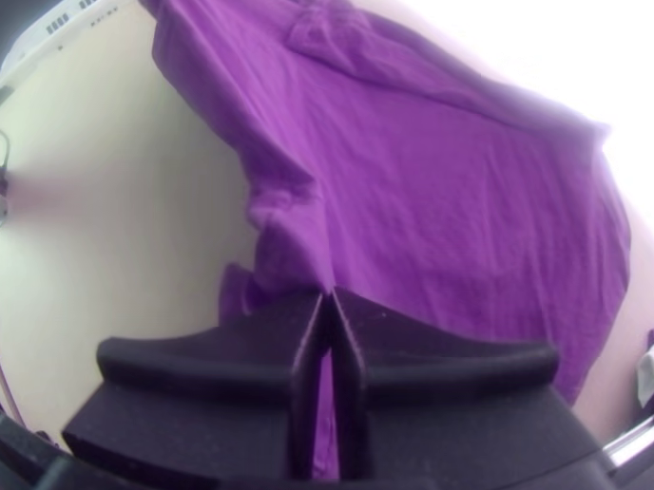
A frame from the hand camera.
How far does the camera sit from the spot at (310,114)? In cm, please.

~28.1cm

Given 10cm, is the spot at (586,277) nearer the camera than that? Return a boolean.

False

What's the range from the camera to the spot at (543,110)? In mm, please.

~281mm

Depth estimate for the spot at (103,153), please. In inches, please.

~11.9in

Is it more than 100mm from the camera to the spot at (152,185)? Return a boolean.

True

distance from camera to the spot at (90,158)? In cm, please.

~30.1cm

